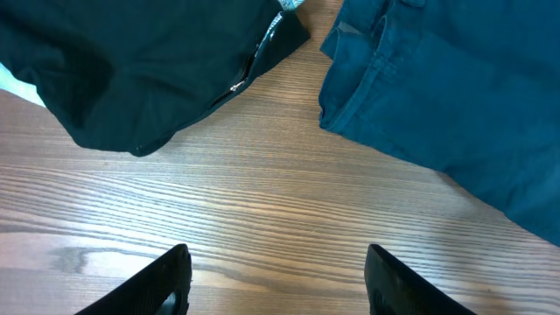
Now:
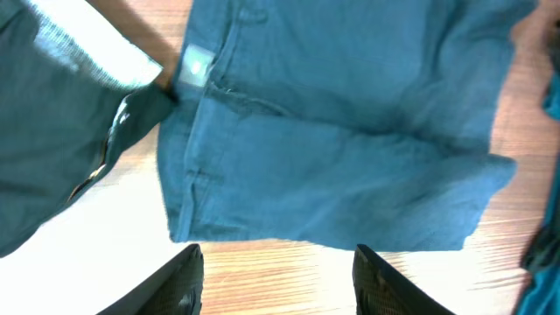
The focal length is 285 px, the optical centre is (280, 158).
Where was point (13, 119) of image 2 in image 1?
[183, 21]
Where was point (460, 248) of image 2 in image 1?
out of view
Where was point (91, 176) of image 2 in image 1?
[231, 89]
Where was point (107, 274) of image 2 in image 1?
[213, 198]
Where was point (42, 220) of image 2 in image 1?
[184, 124]
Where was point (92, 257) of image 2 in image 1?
[204, 179]
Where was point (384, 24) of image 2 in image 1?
out of view
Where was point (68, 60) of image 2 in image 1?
out of view
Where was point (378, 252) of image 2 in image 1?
[483, 239]
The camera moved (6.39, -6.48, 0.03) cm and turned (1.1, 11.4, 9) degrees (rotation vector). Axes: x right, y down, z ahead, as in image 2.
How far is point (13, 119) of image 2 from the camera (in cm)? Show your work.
Same point in image 1: (183, 21)
Lens distortion: small
With the camera's turn undone = (183, 21) rotated by (-1.1, -11.4, -9) degrees = (93, 37)
Disparity in y = 37 − 119 = -82 px
Pixels from centre = 37 − 158 = -121 px
Depth = (focal length × move down − pixels from centre × move ahead) / disparity = (285 × (-6.48) − (-121) × 0.03) / (-82) = (-1846.8 − (-3.63)) / (-82) = -1843.17 / (-82) = 22.5 cm
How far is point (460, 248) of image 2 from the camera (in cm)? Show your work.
Same point in image 1: out of view, so can't triangulate
Depth by eye ≈ 47.6 cm
